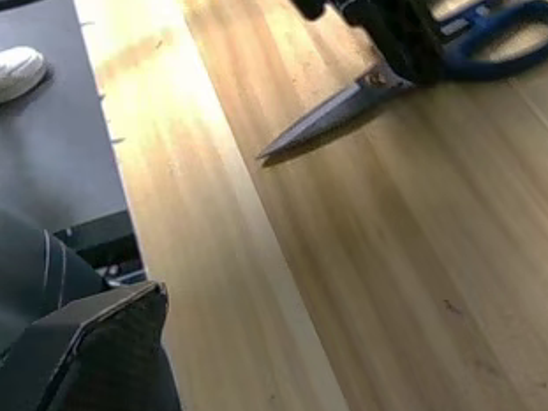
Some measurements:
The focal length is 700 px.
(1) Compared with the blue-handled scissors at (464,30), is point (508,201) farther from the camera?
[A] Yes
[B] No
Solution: [B]
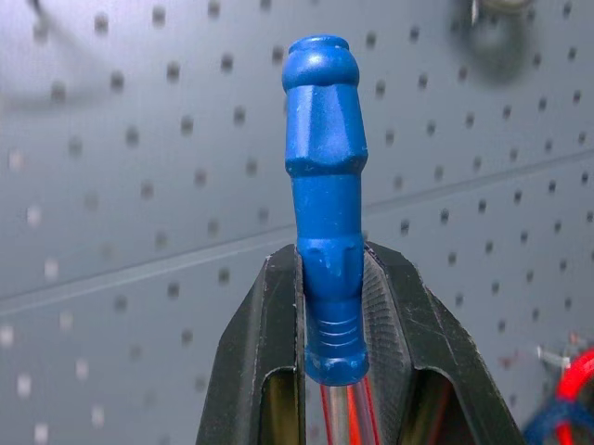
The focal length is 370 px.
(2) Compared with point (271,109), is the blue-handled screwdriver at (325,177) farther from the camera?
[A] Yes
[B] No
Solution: [B]
